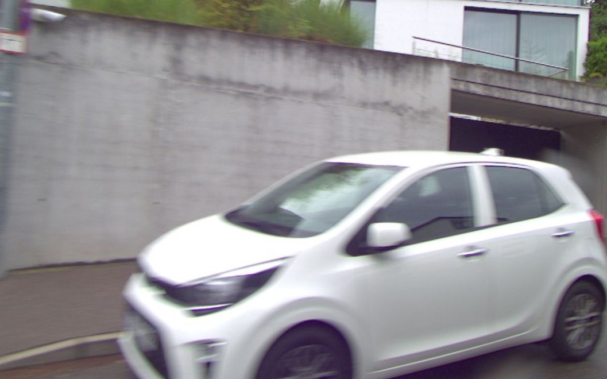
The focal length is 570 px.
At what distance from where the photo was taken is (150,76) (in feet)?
22.0

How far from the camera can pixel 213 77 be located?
23.3 feet

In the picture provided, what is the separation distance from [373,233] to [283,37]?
498cm

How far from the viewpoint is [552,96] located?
1067 cm

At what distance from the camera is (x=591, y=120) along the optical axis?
12.2 m

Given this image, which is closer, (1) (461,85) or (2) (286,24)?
(2) (286,24)

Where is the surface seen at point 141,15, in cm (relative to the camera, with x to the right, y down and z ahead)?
(-220, -227, 749)

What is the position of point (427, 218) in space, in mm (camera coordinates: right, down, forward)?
(870, 191, 4009)

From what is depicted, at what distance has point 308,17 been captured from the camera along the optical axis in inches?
345

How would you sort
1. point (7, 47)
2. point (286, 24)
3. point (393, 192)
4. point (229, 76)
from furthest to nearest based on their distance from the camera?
1. point (286, 24)
2. point (229, 76)
3. point (7, 47)
4. point (393, 192)

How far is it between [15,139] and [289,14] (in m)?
4.52

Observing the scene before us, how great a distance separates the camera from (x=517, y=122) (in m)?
13.2

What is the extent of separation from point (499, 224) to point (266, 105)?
3.83 metres

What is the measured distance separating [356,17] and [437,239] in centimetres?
650

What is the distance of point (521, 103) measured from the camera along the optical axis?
33.7 ft

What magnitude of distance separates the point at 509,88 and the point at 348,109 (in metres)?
3.54

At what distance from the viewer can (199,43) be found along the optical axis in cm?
695

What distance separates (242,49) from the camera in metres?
7.27

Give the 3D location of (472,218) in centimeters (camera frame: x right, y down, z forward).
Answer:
(112, 18, 380)

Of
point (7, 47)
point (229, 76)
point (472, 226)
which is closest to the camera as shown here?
point (472, 226)

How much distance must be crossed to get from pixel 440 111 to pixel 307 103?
2.62 metres

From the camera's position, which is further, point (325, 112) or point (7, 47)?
point (325, 112)

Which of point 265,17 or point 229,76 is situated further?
point 265,17
